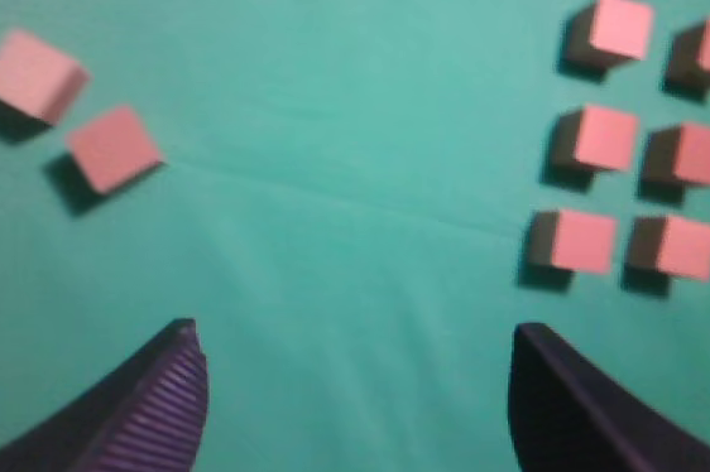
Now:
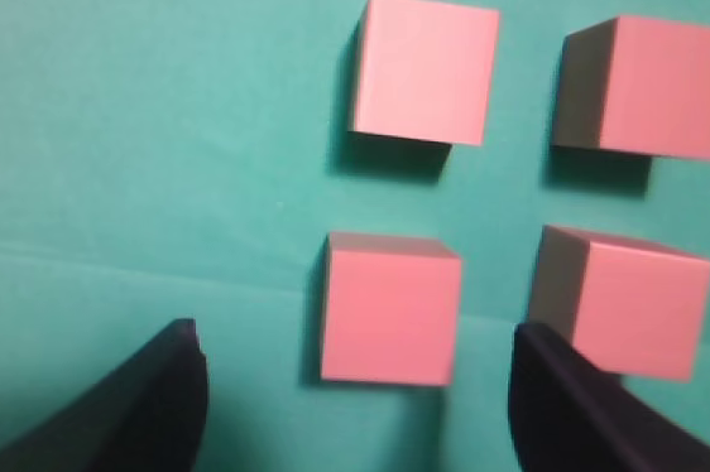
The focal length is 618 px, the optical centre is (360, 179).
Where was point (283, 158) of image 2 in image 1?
[516, 171]
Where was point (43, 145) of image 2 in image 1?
[407, 155]
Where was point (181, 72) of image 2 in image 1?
[473, 126]
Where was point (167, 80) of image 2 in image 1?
[467, 129]
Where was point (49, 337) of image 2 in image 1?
[399, 250]
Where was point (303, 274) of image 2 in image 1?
[520, 229]
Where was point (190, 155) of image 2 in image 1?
[474, 166]
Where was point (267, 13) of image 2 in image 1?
[514, 102]
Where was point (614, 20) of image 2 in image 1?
[679, 120]
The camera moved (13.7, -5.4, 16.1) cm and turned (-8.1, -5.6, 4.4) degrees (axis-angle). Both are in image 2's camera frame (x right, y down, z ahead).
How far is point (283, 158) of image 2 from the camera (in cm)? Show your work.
Same point in image 1: (516, 171)
Lens distortion: small
With the camera's turn undone = (516, 171) rotated by (8.1, 5.6, -4.4) degrees = (580, 66)
Shift in x = 580 − 283 = 297 px
Pixels from centre = 580 − 360 = 220 px
Depth = (focal length × move right − pixels from centre × move ahead) / shift = (618 × 13.7 − 220 × 16.1) / 297 = (8466.6 − 3542) / 297 = 4924.6 / 297 = 16.6 cm
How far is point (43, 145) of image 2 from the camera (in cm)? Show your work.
Same point in image 1: (407, 155)
Lens distortion: small
With the camera's turn undone = (407, 155) rotated by (8.1, 5.6, -4.4) degrees = (464, 60)
Shift in x = 464 − 43 = 421 px
Pixels from centre = 464 − 360 = 104 px
Depth = (focal length × move right − pixels from centre × move ahead) / shift = (618 × 13.7 − 104 × 16.1) / 421 = (8466.6 − 1674.4) / 421 = 6792.2 / 421 = 16.1 cm
